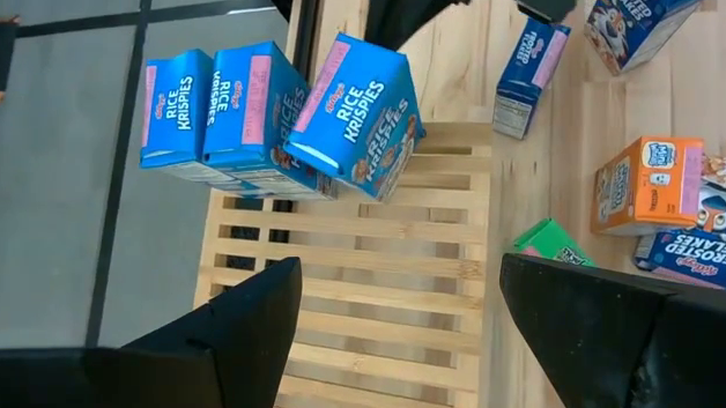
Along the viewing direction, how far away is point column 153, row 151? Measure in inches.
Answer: 8.7 in
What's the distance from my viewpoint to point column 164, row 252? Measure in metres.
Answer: 1.624 m
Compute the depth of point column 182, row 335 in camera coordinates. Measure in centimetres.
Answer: 6.2 cm
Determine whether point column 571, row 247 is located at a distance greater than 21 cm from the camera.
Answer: yes
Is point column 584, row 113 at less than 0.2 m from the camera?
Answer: no
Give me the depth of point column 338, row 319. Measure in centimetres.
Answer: 31.5 cm
